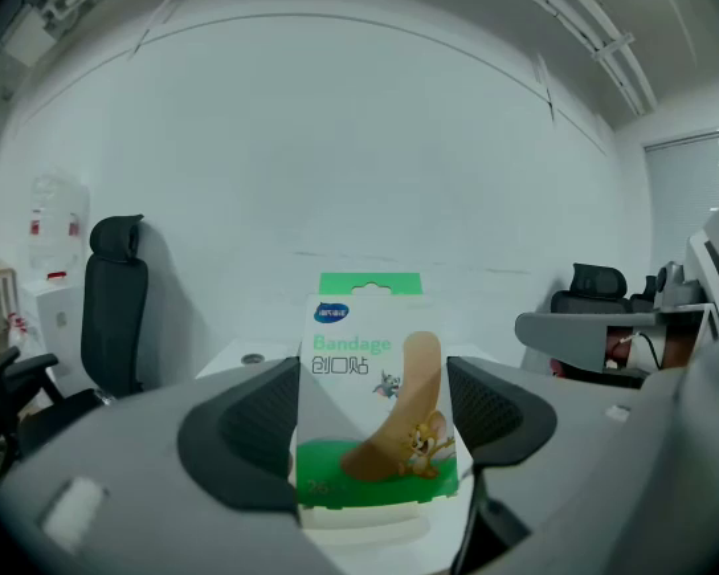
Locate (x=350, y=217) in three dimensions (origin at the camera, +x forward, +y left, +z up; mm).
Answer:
(623, 32, 225)

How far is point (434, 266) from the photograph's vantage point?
69.0 centimetres

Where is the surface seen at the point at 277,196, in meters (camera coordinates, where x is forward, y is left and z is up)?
(0.582, 0.268, 0.285)

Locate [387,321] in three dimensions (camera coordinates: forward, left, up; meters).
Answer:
(0.097, -0.013, -0.017)

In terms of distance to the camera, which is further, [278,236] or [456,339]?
[456,339]

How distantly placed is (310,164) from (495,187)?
743 millimetres

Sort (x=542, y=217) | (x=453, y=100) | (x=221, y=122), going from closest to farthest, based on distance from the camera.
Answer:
(x=221, y=122) → (x=453, y=100) → (x=542, y=217)

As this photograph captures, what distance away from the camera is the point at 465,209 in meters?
0.663

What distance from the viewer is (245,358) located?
0.543 metres

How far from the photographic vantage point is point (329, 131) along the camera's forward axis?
55.6cm

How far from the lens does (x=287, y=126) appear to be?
53.5 cm

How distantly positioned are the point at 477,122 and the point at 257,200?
3.076ft

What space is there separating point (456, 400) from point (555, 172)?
1.363 meters

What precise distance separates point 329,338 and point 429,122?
860mm

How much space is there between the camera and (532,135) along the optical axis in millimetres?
634

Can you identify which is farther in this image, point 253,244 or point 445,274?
point 445,274

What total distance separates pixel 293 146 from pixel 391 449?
753mm

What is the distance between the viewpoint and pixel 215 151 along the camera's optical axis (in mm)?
519

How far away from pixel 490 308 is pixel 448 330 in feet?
0.734

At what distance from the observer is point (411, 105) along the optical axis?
0.562 metres

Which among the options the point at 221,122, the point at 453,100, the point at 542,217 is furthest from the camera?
the point at 542,217

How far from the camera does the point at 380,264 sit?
26.16 inches

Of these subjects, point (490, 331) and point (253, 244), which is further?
point (490, 331)
